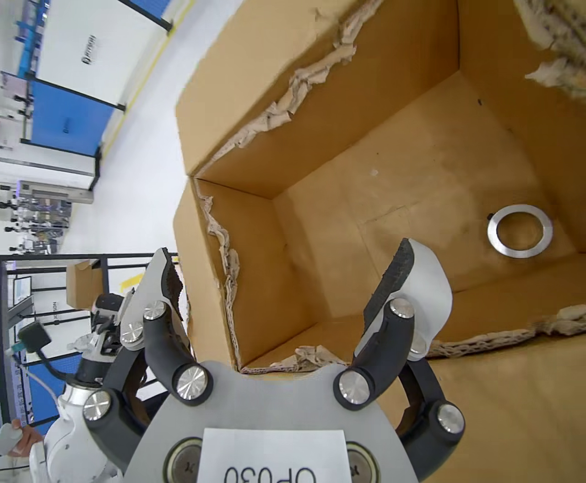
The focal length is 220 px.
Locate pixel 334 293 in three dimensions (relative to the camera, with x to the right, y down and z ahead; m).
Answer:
(0.082, 0.092, 0.326)

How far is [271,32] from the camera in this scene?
0.192 meters

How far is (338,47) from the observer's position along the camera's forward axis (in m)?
0.173

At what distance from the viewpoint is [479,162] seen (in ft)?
0.718

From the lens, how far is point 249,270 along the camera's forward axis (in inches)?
11.56

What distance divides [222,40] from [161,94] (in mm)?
2740

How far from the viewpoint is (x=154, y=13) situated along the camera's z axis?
2.103 m

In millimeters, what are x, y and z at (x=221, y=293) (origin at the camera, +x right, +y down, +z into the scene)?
(-65, 68, 246)

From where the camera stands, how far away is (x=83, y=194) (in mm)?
3813

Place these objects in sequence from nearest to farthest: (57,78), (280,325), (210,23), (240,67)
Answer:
(240,67) < (280,325) < (210,23) < (57,78)

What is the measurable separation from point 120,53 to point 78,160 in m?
2.114

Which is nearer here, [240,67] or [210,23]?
[240,67]

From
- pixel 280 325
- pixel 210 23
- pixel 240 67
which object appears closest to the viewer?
pixel 240 67

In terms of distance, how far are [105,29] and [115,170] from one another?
5.779ft

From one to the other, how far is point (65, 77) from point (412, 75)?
396.0 centimetres

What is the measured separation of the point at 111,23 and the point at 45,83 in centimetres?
121.9

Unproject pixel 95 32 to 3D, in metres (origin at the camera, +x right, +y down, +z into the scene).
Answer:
(-1.953, -2.154, 2.109)

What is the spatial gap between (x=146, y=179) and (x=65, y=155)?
2.339m

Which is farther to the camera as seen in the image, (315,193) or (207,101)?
(315,193)

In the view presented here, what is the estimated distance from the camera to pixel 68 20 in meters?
1.901

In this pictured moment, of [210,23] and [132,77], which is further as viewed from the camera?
[132,77]

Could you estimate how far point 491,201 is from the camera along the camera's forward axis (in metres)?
0.213

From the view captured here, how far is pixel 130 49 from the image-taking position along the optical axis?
94.10 inches
